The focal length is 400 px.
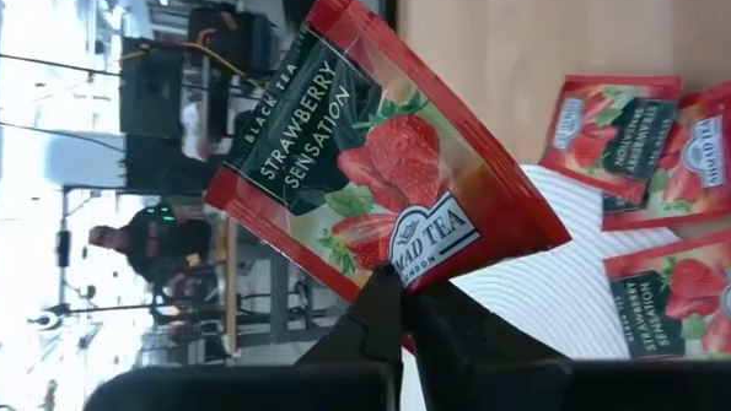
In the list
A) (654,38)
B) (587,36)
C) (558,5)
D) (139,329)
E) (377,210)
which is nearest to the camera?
(377,210)

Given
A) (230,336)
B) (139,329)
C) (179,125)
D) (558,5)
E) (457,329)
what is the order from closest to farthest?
(457,329) < (558,5) < (230,336) < (179,125) < (139,329)

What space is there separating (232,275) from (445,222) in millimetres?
2543

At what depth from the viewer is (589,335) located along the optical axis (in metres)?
0.240

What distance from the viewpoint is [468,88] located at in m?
0.355

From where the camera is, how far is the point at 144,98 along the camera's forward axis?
8.826 ft

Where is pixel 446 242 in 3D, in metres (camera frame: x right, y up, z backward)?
(0.019, -0.009, -0.093)

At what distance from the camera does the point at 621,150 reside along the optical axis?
21.6cm

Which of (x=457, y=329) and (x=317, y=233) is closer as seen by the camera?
(x=457, y=329)

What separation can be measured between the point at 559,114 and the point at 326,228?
204 millimetres

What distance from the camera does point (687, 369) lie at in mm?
35

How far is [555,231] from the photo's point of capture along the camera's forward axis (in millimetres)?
86

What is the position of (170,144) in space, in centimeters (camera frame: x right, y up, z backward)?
(-139.1, 43.7, -280.7)

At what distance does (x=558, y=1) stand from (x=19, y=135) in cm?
367.0

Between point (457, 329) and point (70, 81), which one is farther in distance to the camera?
point (70, 81)

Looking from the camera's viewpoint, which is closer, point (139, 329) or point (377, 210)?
point (377, 210)

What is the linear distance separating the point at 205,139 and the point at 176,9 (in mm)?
1410

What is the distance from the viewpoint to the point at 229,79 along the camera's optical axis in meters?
2.995

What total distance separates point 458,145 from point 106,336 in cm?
373.2

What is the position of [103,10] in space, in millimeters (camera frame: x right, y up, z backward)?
(-2069, 1543, -3093)

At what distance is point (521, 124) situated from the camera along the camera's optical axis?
0.297 metres

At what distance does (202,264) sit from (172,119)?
1.130m

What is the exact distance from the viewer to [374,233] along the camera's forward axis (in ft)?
0.350
